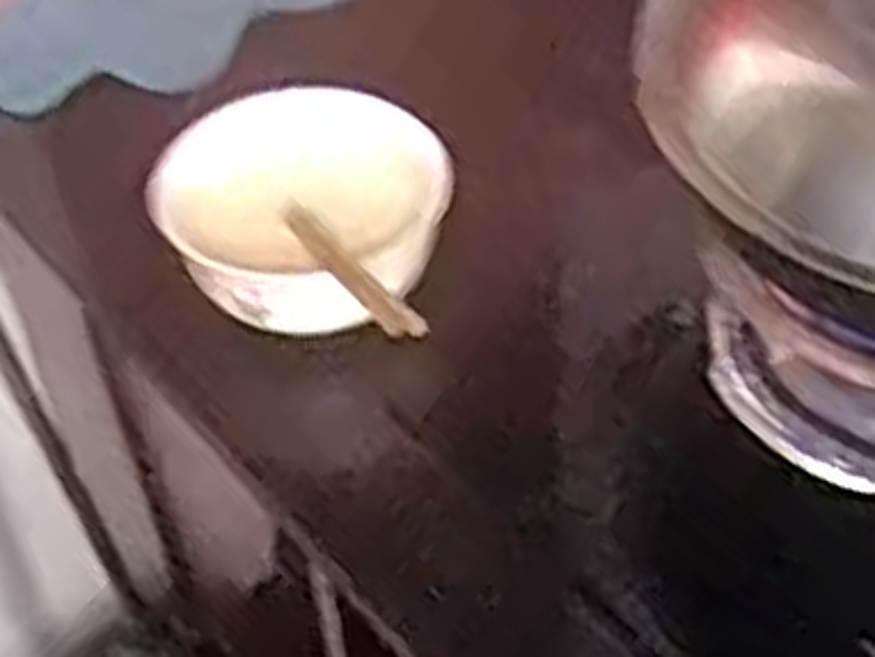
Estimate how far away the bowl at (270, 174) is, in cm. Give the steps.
Edge pixels: (146, 206), (450, 206)
Physical size: about 15.6 cm
Apparent size = 450 - 146 = 304 px
Focal length: about 1640 px
Depth = focal length * physical size / apparent size = 1640 * 15.6 / 304 = 84.2 cm
